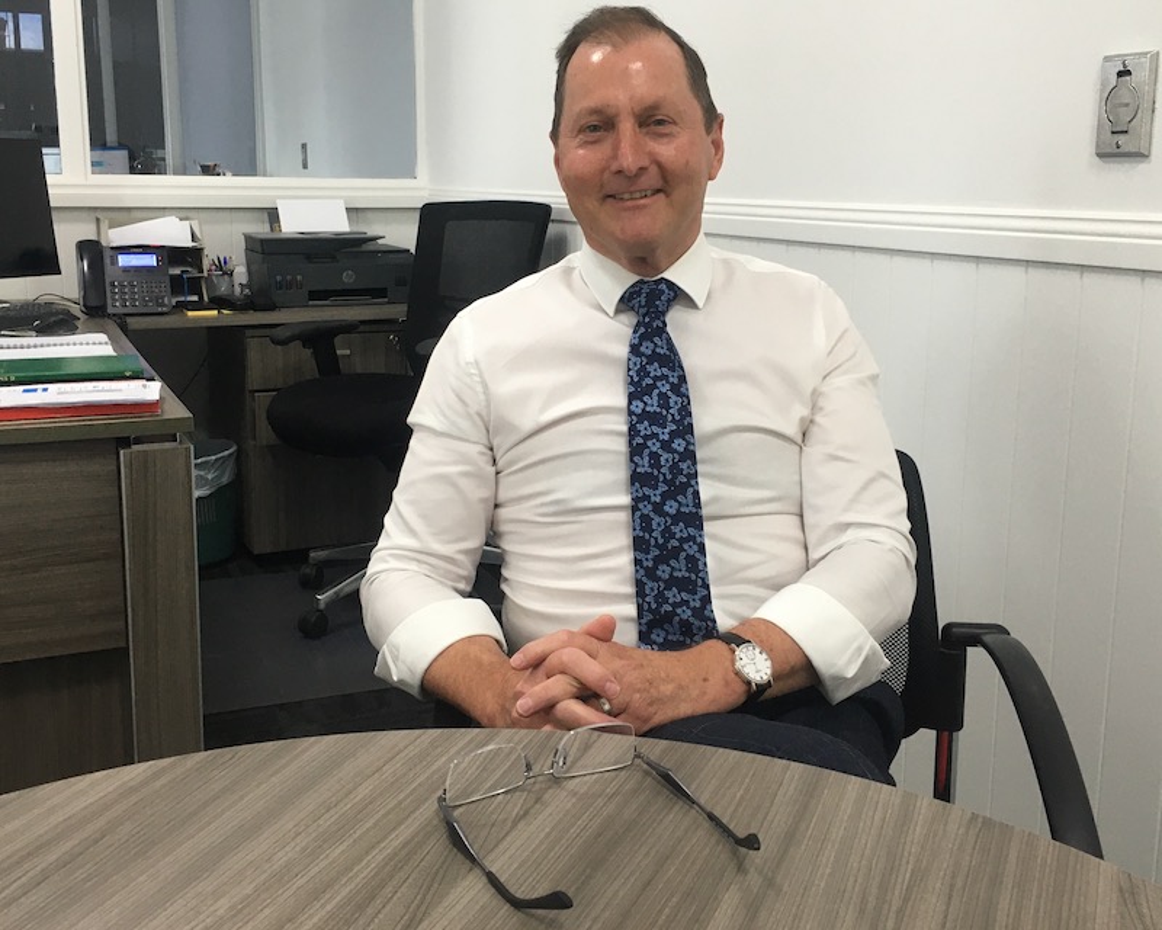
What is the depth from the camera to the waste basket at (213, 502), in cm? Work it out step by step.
Edge pixels: (214, 438), (214, 565)
Actual size across the line of sight ≈ 37.8 cm
Apparent size = 565 - 438 = 127 px
Focal length ≈ 1210 px
Distance = focal length * actual size / apparent size = 1210 * 37.8 / 127 = 360.1 cm
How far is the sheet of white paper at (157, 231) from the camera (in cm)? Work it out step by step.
Edge pixels: (107, 231), (193, 231)
Actual size across the line of sight ≈ 25.0 cm
Apparent size = 193 - 107 = 86 px
Distance = focal length * actual size / apparent size = 1210 * 25.0 / 86 = 351.7 cm
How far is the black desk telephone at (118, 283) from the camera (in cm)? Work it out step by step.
Edge pixels: (77, 280), (170, 280)
Actual size across the line of sight ≈ 25.3 cm
Apparent size = 170 - 77 = 93 px
Distance = focal length * actual size / apparent size = 1210 * 25.3 / 93 = 329.2 cm
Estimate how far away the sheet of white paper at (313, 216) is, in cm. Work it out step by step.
Edge pixels: (277, 215), (347, 215)
Actual size across the line of sight ≈ 22.1 cm
Apparent size = 347 - 277 = 70 px
Distance = focal length * actual size / apparent size = 1210 * 22.1 / 70 = 382.0 cm
